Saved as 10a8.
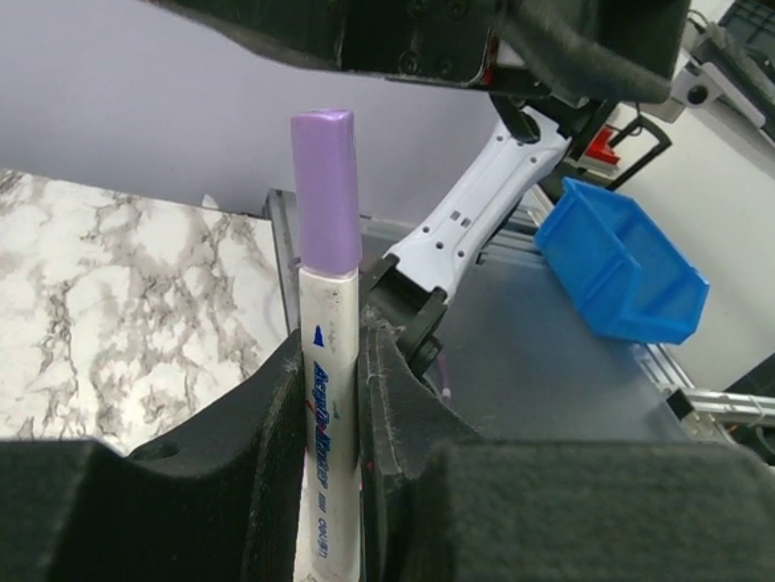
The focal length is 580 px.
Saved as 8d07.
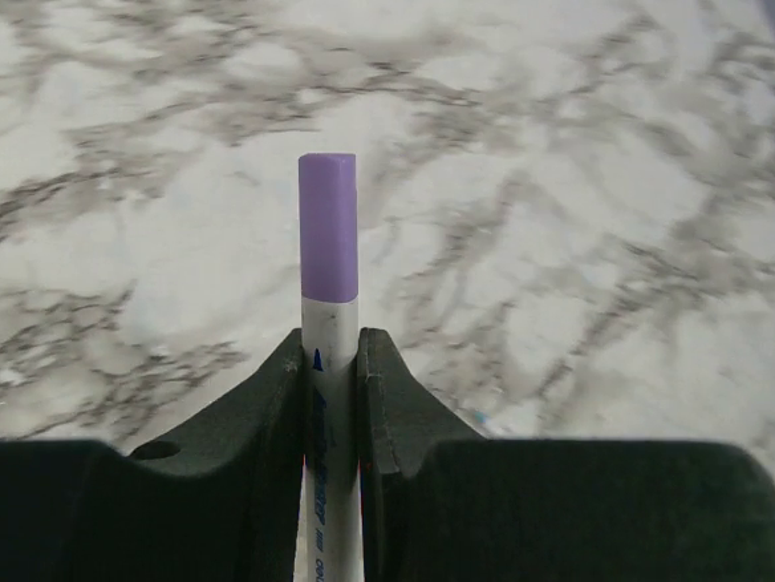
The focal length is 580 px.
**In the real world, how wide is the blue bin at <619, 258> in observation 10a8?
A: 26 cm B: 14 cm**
A

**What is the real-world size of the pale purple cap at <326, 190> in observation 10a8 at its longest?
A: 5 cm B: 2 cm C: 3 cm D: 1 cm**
C

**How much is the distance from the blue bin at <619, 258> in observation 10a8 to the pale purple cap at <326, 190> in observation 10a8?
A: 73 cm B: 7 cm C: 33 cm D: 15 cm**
A

